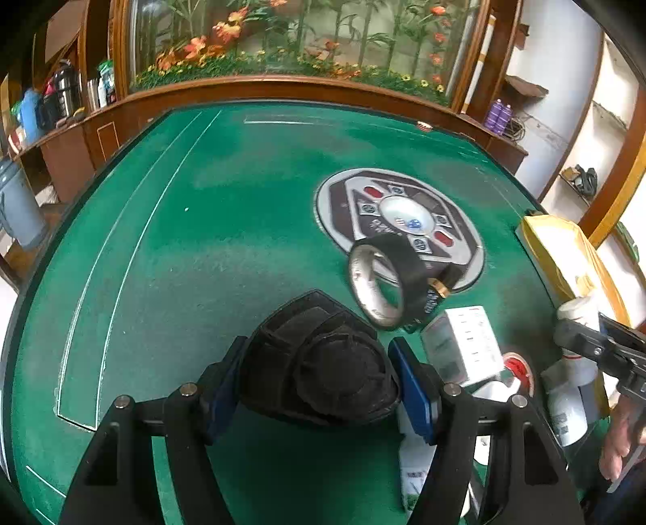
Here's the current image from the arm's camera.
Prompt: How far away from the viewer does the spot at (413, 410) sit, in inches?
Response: roughly 3.1 inches

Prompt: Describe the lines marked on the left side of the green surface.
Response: Thin white lines run in long, nearly parallel curves and join at a corner near the bottom.

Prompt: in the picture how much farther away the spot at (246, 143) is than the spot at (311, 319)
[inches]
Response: roughly 7.6 inches

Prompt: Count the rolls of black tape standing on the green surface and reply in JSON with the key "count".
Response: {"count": 1}

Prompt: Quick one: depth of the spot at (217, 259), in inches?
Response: roughly 6.9 inches

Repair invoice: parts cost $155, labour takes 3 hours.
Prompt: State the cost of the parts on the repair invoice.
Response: $155

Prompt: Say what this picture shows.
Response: A black gripper is over a green table holding a roll of black tape, a small white box, white bottles and a round grey panel, with a planted glass display behind it.

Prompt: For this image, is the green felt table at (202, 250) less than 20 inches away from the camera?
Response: yes

